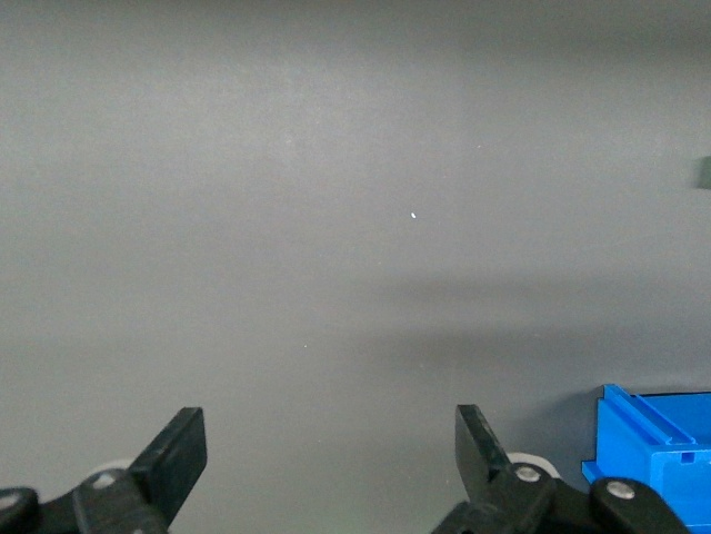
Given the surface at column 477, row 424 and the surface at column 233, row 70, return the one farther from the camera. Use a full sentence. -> Of the pair the surface at column 477, row 424 and the surface at column 233, row 70, the one farther out is the surface at column 233, row 70.
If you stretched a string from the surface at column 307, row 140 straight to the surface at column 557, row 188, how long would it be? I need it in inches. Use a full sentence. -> In the real scene, the surface at column 307, row 140 and the surface at column 557, row 188 are separated by 12.4 inches, point to point.
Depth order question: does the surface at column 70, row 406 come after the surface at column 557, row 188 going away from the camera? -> yes
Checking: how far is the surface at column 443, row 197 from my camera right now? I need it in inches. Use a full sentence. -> The distance from the camera to the surface at column 443, row 197 is 21.2 inches.
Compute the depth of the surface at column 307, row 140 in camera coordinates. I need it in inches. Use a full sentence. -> The surface at column 307, row 140 lies at roughly 20.9 inches from the camera.
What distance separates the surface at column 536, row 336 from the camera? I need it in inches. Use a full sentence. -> The picture puts the surface at column 536, row 336 at a depth of 22.4 inches.
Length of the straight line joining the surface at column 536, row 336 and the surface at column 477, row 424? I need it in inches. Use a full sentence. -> Measured point to point, the surface at column 536, row 336 and the surface at column 477, row 424 are 19.0 inches apart.
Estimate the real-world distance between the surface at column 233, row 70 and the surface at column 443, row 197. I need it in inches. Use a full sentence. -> A straight line from the surface at column 233, row 70 to the surface at column 443, row 197 would be 11.7 inches long.
